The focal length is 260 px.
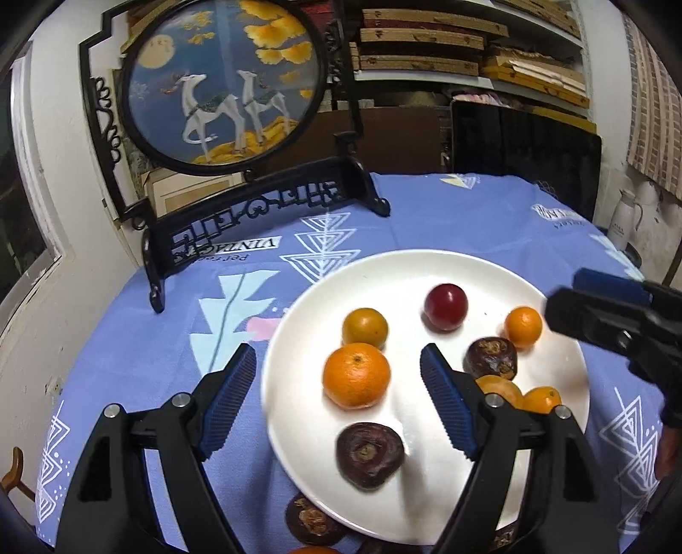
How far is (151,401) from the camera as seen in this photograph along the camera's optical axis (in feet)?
0.614

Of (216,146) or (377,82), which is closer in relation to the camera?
(216,146)

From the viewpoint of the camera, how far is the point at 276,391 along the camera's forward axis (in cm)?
16.5

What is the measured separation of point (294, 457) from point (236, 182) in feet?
3.776

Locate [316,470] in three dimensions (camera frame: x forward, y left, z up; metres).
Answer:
(0.125, 0.012, -0.113)

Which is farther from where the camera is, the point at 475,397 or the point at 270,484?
the point at 270,484

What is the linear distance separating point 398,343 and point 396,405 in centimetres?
5.7

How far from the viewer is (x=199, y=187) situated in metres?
1.056

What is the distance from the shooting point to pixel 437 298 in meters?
0.204

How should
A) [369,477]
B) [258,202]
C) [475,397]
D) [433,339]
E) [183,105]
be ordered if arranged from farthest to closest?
[258,202] → [183,105] → [433,339] → [369,477] → [475,397]

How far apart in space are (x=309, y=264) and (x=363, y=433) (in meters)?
0.228

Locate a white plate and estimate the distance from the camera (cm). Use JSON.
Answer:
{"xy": [490, 273], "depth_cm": 23.3}

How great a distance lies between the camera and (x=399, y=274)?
26.1cm

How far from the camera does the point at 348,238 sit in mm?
370

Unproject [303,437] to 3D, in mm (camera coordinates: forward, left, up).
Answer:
(147, 22, -102)

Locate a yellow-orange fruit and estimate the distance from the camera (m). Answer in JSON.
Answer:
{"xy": [365, 327], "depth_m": 0.190}

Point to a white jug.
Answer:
(625, 217)

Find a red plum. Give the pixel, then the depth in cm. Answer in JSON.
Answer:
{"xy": [446, 307], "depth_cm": 20.0}

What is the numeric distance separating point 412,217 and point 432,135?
800mm

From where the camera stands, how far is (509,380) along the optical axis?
5.37 inches

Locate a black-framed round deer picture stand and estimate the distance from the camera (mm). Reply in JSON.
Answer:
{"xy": [222, 85], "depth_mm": 256}

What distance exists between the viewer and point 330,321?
0.231 metres
